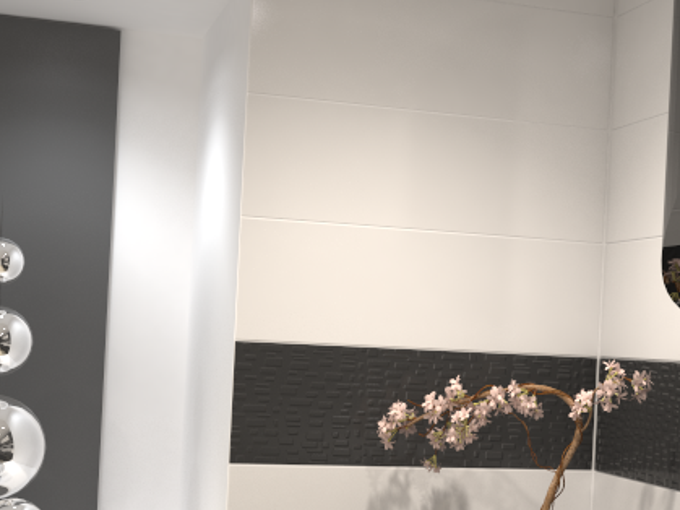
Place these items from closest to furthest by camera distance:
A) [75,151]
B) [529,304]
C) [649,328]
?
1. [649,328]
2. [529,304]
3. [75,151]

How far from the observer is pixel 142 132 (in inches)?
162

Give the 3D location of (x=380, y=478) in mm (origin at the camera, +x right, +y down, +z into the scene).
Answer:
(95, 522, 3354)

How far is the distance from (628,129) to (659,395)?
0.67 meters

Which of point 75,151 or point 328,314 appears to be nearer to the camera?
point 328,314

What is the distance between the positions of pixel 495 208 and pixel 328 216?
1.34ft

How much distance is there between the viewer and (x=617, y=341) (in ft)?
11.1

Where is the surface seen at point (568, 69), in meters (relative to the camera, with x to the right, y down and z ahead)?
(0.56, -0.45, 3.51)

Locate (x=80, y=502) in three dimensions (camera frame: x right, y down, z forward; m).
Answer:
(-0.70, 0.68, 4.01)

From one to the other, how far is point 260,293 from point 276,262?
0.26 feet

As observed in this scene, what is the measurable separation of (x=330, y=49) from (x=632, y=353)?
992 mm

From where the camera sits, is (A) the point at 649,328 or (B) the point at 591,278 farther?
(B) the point at 591,278

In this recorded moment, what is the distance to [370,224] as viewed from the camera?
3.38m

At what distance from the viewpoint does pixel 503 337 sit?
11.3 ft

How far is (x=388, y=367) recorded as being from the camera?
3.37m

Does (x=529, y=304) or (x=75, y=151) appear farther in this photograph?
(x=75, y=151)

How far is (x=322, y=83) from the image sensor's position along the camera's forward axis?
3.37m

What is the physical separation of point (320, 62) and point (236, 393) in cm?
78

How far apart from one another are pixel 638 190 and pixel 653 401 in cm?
51

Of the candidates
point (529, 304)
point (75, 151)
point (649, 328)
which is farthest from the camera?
point (75, 151)

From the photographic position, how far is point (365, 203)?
11.1 feet

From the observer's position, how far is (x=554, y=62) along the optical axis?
3.50m

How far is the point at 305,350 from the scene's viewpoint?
333 cm
